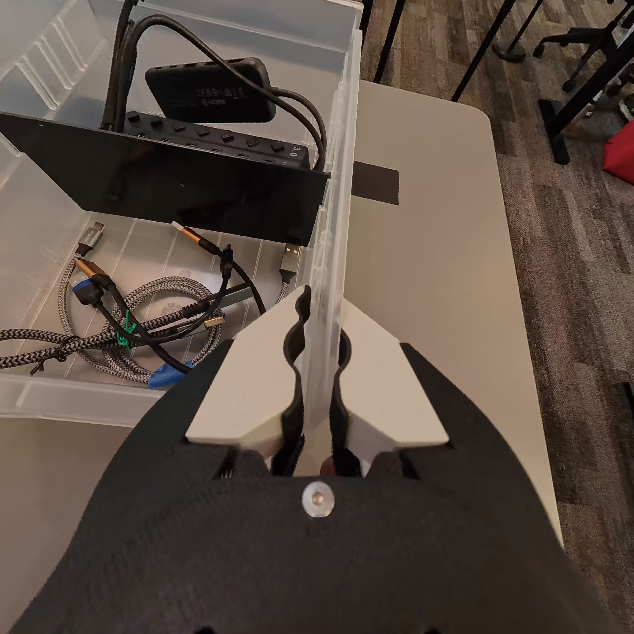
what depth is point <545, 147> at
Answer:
It's 1.575 metres away.
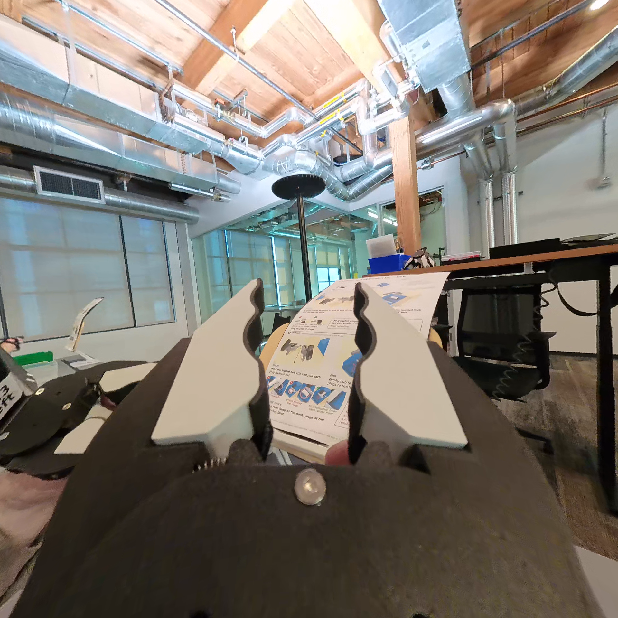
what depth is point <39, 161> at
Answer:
It's 3.418 metres away.
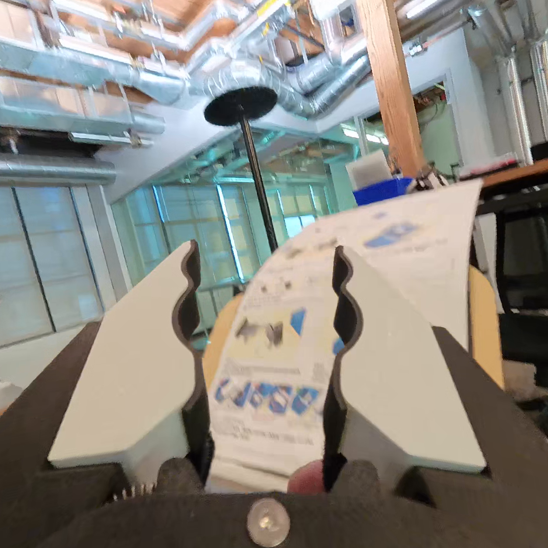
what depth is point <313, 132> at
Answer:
It's 4.209 metres away.
